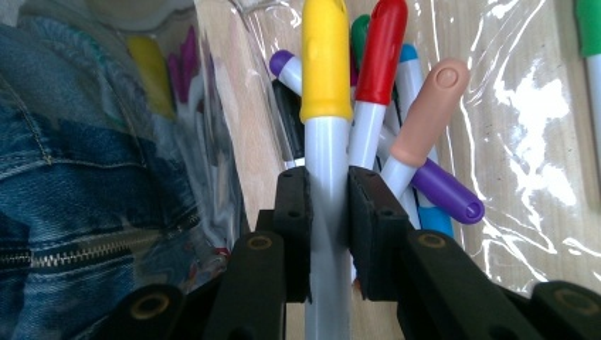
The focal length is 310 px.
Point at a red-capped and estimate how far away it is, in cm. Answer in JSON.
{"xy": [379, 48], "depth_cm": 14.0}
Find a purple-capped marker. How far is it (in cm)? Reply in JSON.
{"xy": [445, 191], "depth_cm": 15.4}
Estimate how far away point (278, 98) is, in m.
0.174
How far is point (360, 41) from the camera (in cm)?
16.2
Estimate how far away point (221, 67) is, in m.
0.190
